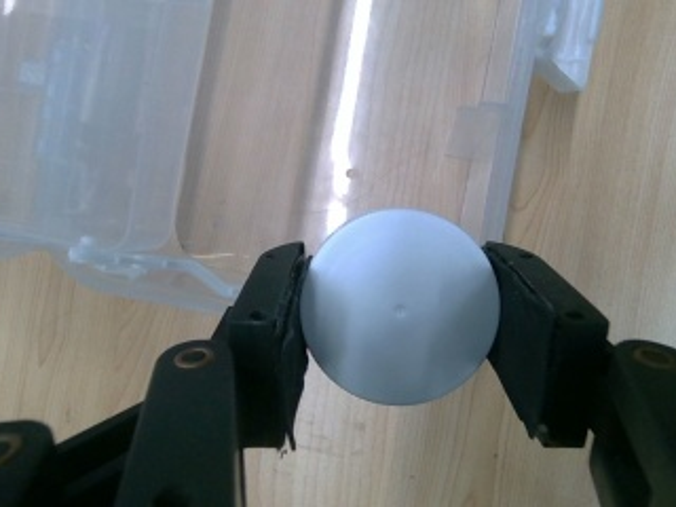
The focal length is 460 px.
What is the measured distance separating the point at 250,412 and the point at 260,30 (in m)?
0.268

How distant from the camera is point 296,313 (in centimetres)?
8.6

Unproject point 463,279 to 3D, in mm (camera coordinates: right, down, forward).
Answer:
(23, 5, 85)

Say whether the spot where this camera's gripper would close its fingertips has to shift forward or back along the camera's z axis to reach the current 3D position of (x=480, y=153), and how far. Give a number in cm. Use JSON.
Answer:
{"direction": "forward", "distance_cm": 15.3}

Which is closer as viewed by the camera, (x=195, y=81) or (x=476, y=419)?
(x=476, y=419)

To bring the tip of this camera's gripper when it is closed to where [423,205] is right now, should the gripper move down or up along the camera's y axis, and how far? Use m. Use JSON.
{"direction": "up", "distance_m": 0.036}

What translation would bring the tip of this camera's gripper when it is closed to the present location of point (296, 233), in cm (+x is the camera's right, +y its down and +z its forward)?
(-3.7, -2.0, 17.0)

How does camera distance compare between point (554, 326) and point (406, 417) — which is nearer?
point (554, 326)

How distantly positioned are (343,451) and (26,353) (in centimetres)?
22.4

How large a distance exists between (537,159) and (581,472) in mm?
181

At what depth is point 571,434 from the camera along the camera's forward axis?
0.075 metres

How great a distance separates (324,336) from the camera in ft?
0.284

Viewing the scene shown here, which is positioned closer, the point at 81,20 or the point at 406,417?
the point at 406,417

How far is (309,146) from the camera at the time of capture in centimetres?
28.1

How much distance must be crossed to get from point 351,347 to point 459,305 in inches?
0.84

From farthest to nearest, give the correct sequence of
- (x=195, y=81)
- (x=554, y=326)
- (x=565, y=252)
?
1. (x=195, y=81)
2. (x=565, y=252)
3. (x=554, y=326)

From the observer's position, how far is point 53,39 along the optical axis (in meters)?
0.308

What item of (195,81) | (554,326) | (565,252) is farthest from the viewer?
(195,81)

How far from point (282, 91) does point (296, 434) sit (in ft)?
0.695

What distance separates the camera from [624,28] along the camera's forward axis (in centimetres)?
25.3

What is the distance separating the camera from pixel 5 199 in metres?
0.314

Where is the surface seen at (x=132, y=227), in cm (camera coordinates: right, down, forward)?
(-13.4, -1.7, 30.1)

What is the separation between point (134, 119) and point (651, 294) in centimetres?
33.1

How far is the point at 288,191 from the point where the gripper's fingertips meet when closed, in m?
0.181

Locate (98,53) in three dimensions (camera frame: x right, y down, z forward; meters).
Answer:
(-0.158, -0.131, 0.303)

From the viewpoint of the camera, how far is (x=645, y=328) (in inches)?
9.94

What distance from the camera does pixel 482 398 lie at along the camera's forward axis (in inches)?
10.49
